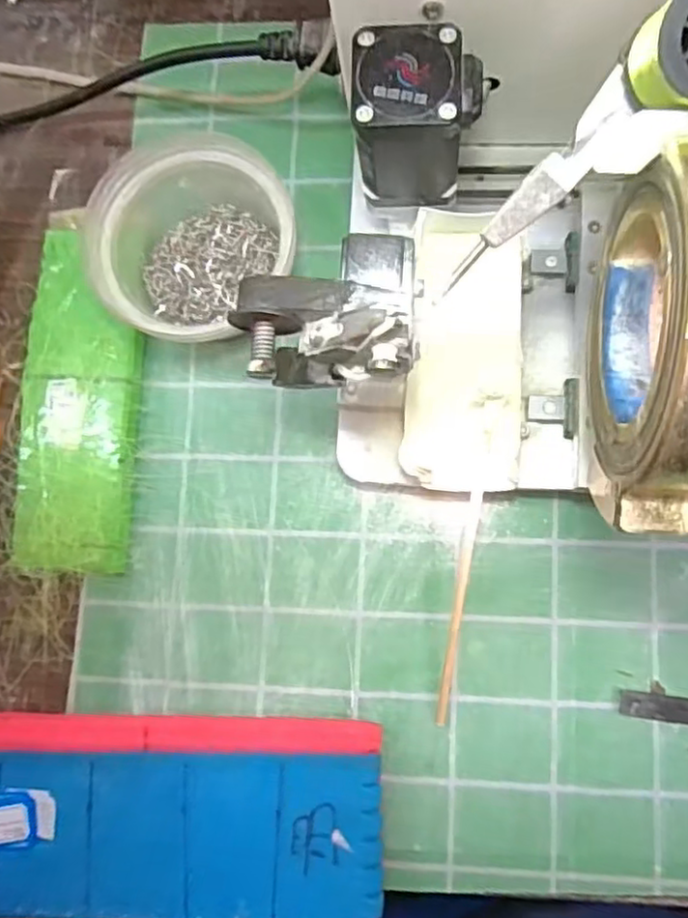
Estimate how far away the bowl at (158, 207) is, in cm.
33.8
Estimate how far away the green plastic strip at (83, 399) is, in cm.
35.2
